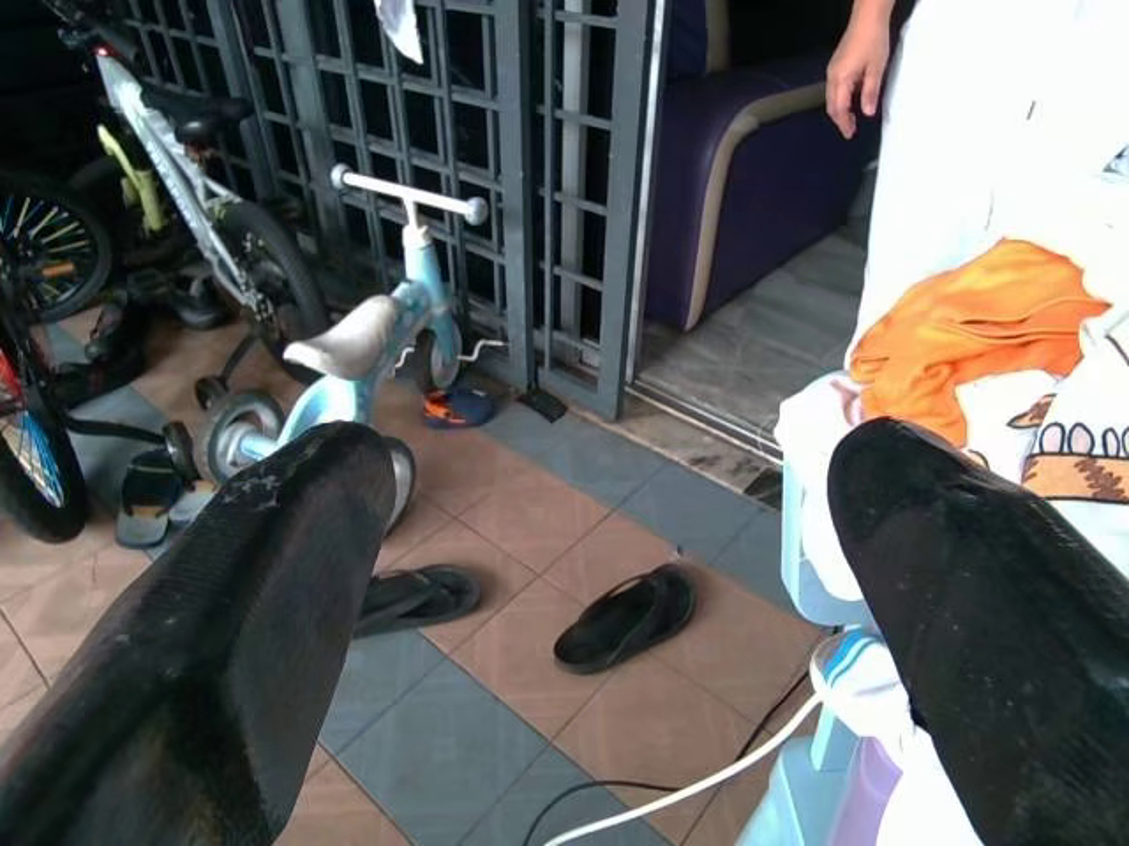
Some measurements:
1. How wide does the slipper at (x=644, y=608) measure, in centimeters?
I'd say 9.3 cm.
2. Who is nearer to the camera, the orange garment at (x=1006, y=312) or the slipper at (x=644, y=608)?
The orange garment is closer.
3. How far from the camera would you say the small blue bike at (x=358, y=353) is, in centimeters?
It's 113.2 cm away.
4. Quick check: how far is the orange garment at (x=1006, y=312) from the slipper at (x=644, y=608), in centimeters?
They're about 74.3 cm apart.
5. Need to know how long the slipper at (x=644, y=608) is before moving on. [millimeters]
Approximately 219 mm.
